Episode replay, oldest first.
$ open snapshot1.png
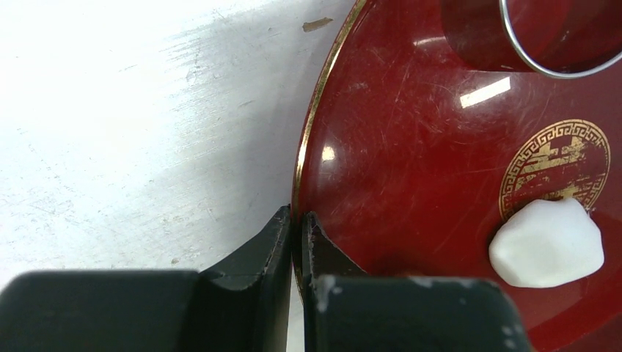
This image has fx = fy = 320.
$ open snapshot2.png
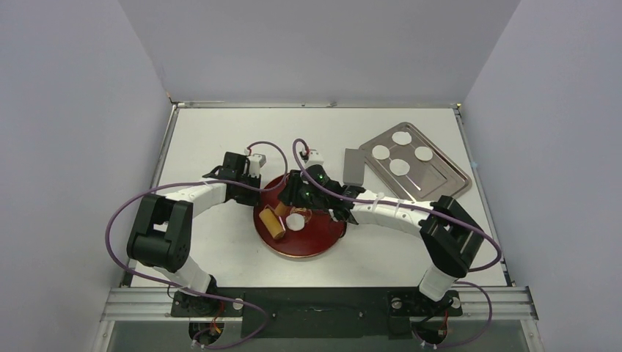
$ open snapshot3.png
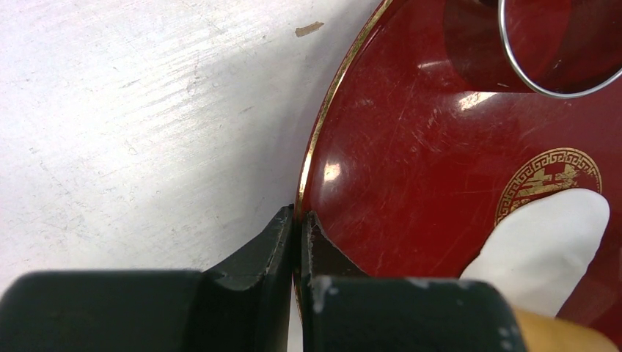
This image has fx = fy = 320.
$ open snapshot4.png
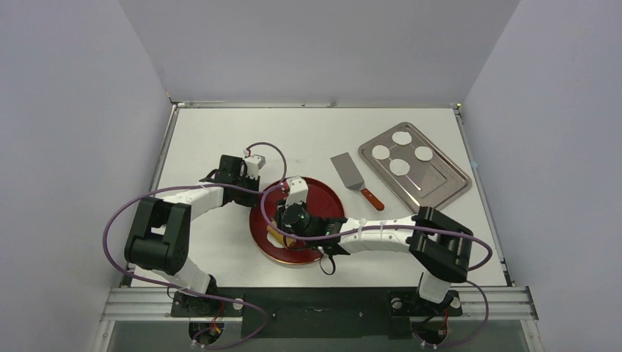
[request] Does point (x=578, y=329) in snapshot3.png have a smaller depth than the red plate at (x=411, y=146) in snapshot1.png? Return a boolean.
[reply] false
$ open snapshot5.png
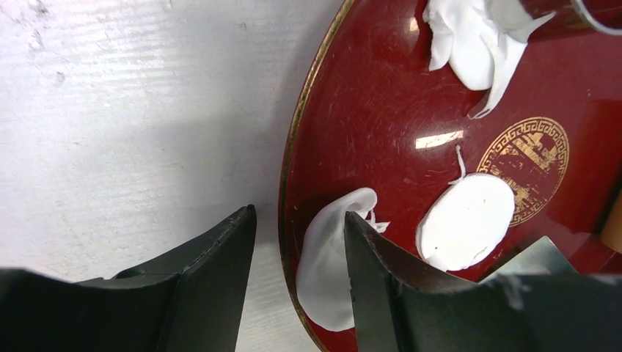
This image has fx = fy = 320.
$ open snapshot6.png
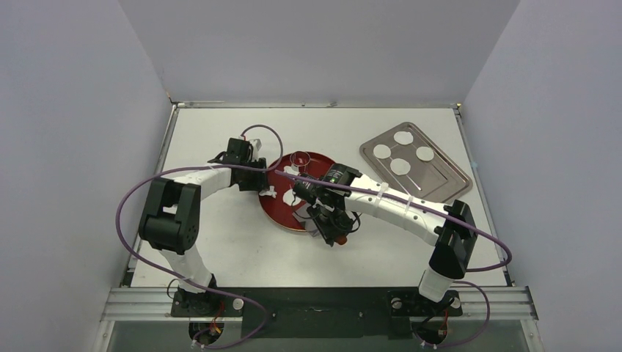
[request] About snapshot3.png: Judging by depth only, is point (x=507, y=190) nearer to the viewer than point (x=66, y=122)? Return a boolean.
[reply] false
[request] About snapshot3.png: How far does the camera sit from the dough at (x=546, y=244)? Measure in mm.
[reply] 187
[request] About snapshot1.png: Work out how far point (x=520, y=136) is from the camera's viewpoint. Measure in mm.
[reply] 160
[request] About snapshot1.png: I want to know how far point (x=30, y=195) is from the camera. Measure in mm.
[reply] 129
